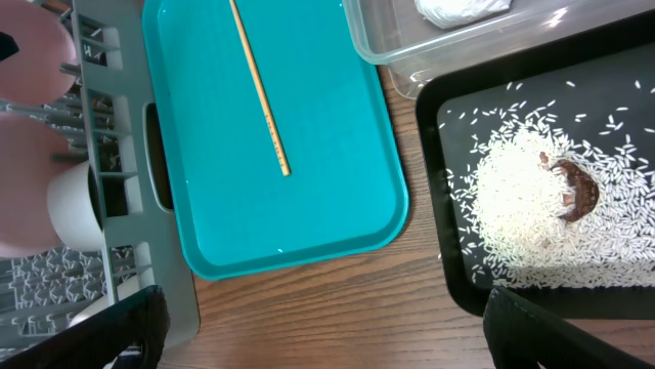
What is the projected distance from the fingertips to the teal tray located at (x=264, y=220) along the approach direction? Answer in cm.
26.3
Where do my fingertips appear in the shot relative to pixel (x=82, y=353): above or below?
above
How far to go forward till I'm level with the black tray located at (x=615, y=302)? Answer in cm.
10.7
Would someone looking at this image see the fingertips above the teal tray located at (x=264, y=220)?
no
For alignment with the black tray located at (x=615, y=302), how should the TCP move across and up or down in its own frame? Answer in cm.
20.5 to the right / 10.3 down
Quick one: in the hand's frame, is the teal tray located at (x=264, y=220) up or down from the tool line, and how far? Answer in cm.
13.0 down
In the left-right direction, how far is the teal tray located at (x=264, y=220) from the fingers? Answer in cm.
7.2 to the left
